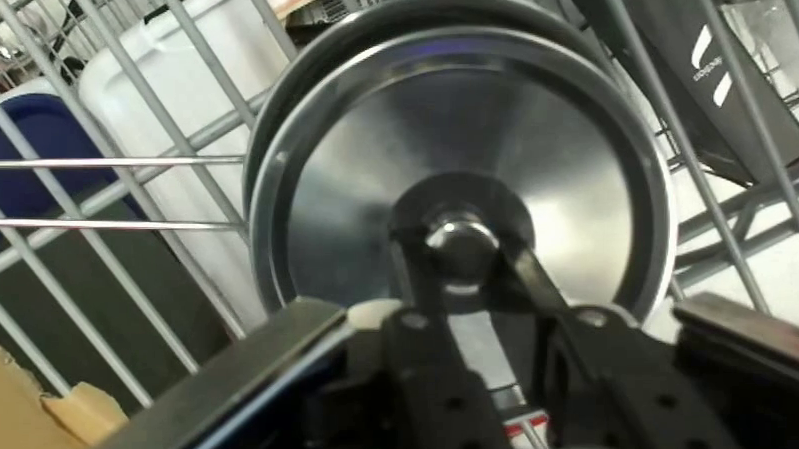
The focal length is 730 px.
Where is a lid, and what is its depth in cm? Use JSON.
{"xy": [470, 120], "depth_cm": 18.1}
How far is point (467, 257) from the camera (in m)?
0.17
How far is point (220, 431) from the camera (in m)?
0.10
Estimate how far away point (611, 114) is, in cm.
17.8
